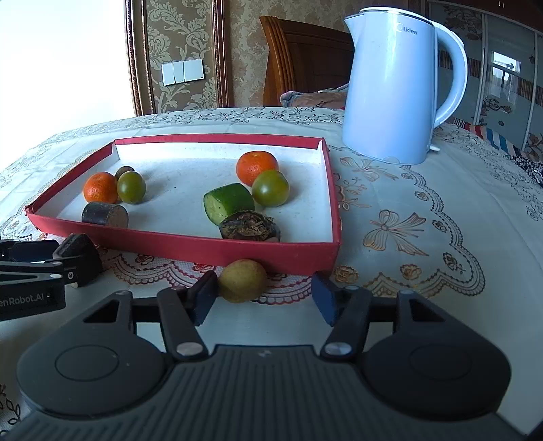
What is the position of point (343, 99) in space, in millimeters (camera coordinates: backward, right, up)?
(-1062, 377, 541)

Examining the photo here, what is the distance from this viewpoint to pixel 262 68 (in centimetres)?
113.1

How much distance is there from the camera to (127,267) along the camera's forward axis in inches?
7.13

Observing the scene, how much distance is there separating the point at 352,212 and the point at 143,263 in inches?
7.64

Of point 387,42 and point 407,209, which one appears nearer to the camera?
point 407,209

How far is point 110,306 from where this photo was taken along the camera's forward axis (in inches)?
2.93

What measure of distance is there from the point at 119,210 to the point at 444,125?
77.8cm

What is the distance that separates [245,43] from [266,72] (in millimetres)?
187

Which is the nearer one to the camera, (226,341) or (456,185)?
(226,341)

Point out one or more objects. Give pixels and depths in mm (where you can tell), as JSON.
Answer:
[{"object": "lace tablecloth", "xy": [424, 217]}, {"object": "red tray", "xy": [285, 260], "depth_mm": 164}, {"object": "small yellow fruit", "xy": [242, 281], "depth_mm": 147}, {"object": "pale blue kettle", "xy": [394, 92], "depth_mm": 287}, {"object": "dark husky fruit", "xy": [249, 227], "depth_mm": 180}]

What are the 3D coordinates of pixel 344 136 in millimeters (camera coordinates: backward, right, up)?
(-387, 133, 128)

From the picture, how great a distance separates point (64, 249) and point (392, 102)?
0.408m

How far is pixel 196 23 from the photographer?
30.79 inches

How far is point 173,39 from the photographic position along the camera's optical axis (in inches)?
30.19

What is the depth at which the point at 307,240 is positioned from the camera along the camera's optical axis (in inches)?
8.00

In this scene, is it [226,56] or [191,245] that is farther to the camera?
[226,56]

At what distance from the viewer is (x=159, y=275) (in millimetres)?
176

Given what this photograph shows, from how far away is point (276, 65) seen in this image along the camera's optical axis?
1046 mm
